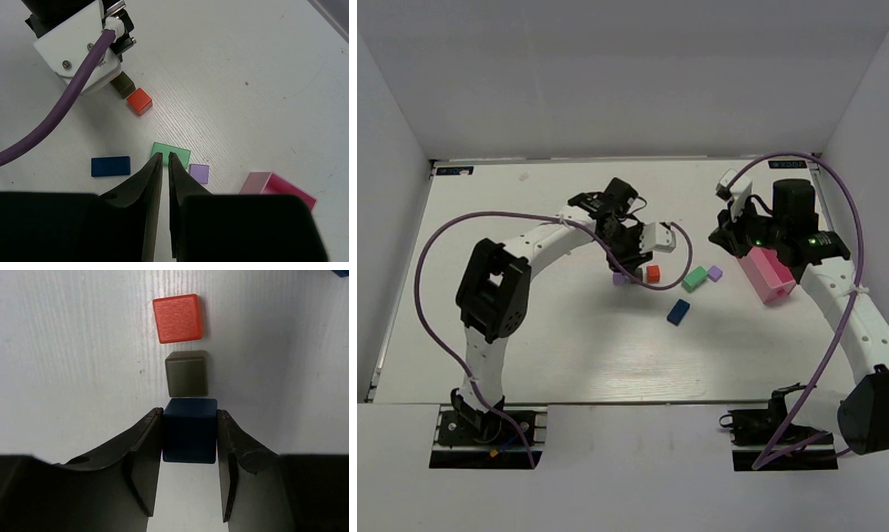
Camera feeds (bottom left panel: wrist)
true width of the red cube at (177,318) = 3.1 cm
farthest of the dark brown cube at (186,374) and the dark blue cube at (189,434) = the dark brown cube
